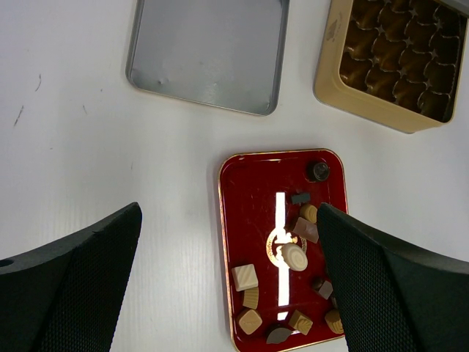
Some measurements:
(1) Checking: how far is the tan block at [300, 322] from my camera right now? Roughly is fine.
Solution: approx. 35cm
(2) remaining TCP advance to the red tray at [251, 179]? Roughly is fine.
Solution: approx. 15cm
(3) Compute the lateral displacement of the tan block at [300, 322] from the center of the fingertips. Roughly is fine.
Solution: 8cm right
